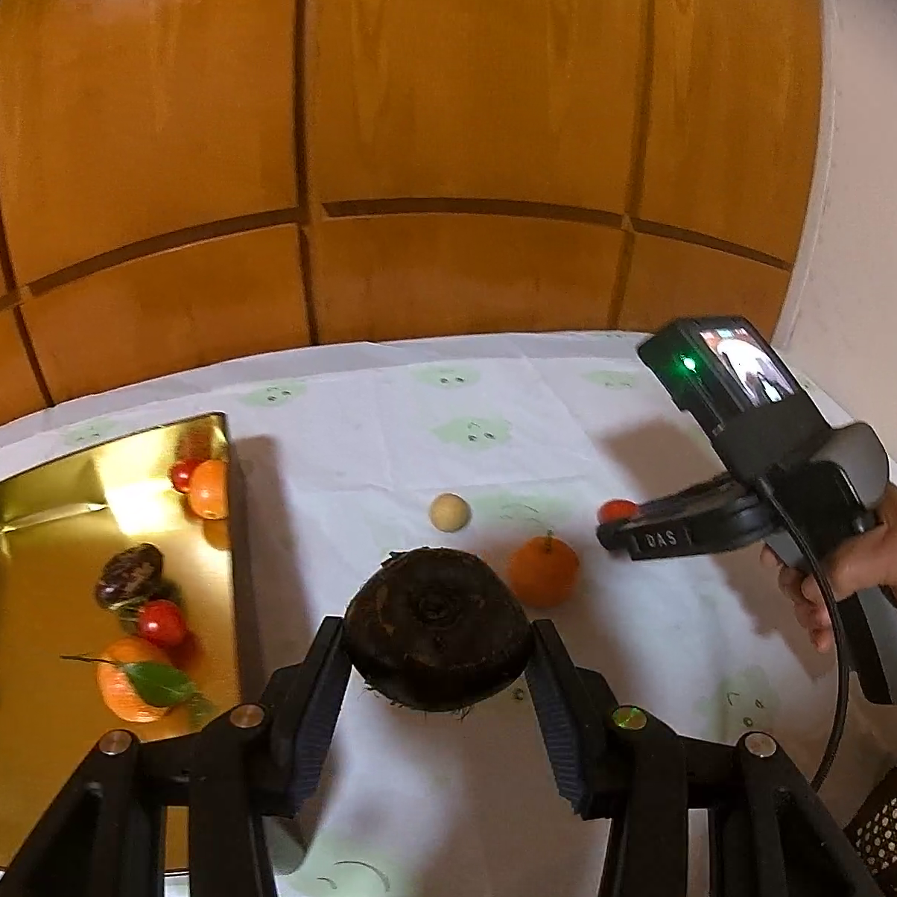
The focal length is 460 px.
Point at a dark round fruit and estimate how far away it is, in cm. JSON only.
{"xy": [437, 635], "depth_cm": 10.5}
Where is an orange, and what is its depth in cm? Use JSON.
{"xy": [544, 568], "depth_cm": 23.6}
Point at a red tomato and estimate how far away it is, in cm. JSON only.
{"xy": [160, 621], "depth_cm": 19.9}
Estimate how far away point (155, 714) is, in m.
0.173
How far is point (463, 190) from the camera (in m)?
0.411
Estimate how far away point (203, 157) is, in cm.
31.5
